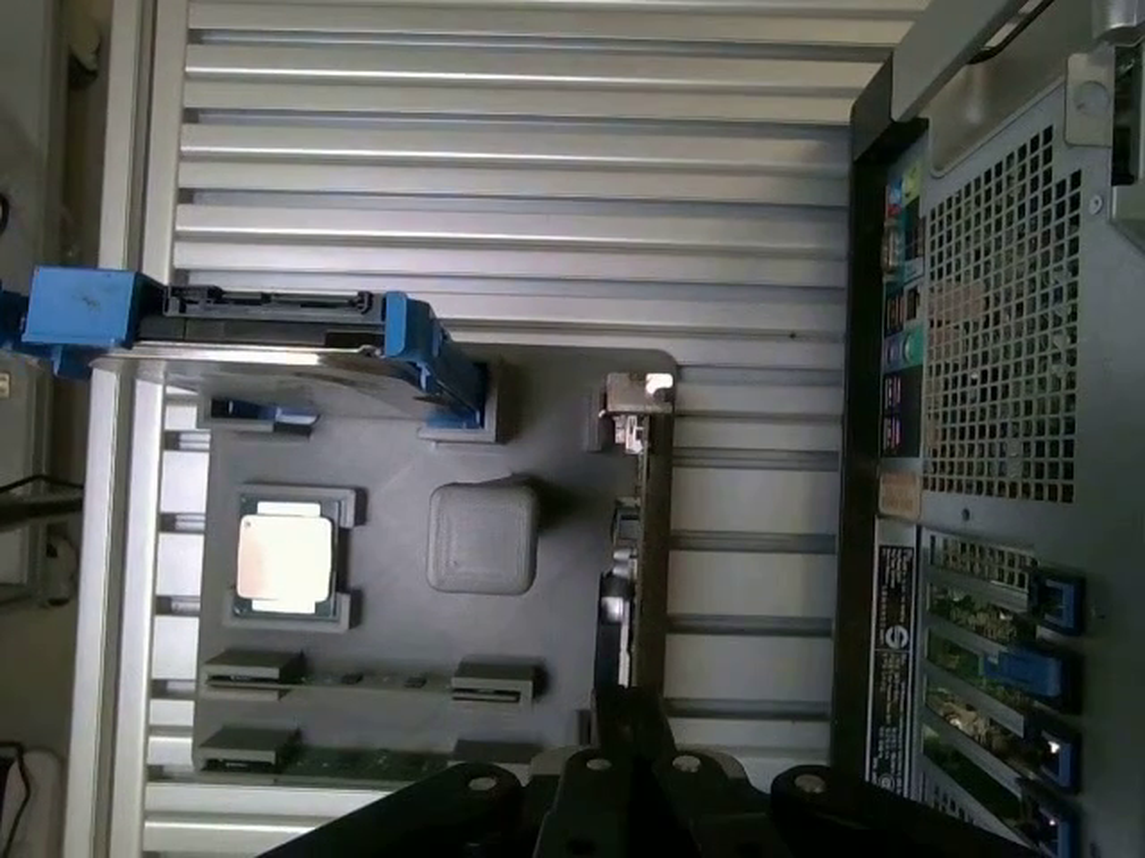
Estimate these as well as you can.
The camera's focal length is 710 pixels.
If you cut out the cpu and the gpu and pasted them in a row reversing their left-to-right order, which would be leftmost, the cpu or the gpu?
The gpu.
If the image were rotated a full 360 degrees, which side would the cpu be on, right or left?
Left.
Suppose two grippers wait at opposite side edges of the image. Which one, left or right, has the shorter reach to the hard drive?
Left.
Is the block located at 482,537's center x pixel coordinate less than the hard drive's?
No.
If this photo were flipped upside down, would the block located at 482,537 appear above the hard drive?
Yes.
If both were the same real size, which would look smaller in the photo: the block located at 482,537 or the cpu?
The cpu.
